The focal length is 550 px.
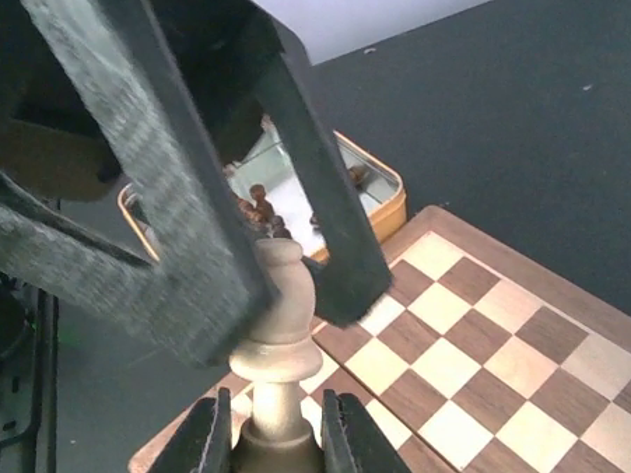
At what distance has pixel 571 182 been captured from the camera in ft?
1.49

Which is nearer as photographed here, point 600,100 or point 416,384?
point 416,384

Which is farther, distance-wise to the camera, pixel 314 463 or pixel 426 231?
pixel 426 231

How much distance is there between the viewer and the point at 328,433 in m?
0.08

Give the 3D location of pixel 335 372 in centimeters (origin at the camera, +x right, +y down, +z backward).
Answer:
(1.2, 8.7, -35.5)

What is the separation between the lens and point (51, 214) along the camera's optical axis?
0.08m

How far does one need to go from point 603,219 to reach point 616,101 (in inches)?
5.60

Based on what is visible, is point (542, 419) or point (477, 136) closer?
point (542, 419)

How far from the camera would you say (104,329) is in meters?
0.44

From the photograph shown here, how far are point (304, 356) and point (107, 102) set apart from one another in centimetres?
4.6

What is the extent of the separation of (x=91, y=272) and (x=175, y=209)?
0.057 ft

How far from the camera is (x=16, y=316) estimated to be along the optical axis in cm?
42.3

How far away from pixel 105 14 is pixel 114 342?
1.316 feet

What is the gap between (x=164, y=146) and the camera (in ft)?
0.23

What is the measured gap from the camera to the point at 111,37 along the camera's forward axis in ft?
0.23

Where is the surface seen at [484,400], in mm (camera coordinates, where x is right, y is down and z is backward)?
(97, 95, -327)

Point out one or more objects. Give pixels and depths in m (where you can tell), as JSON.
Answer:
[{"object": "cream bishop", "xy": [281, 318], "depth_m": 0.081}, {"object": "board", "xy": [544, 386], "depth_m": 0.327}, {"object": "yellow tray", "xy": [378, 202]}]

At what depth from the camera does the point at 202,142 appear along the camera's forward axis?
0.07 m
